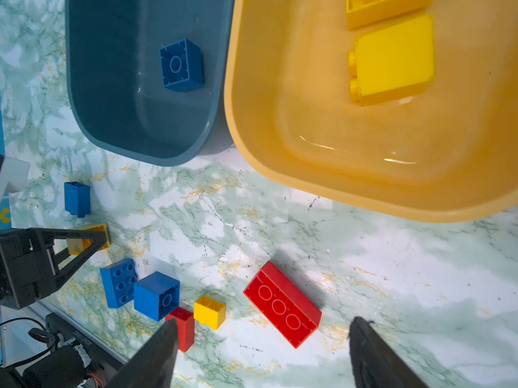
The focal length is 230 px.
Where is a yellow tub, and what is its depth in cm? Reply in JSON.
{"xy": [446, 154], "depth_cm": 15.2}
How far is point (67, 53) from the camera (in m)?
0.198
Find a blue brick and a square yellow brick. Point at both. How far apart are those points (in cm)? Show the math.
Blue brick: at (156, 291), depth ≈ 24.8 cm
Square yellow brick: at (208, 309), depth ≈ 23.9 cm
Offset across the image ≈ 6.0 cm
Depth offset = 24.8 - 23.9 = 0.9 cm
Straight-line distance = √(offset across the image² + depth offset²) = √(6.0² + 0.9²) = 6.1 cm
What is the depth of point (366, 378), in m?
0.076
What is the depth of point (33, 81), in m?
0.336
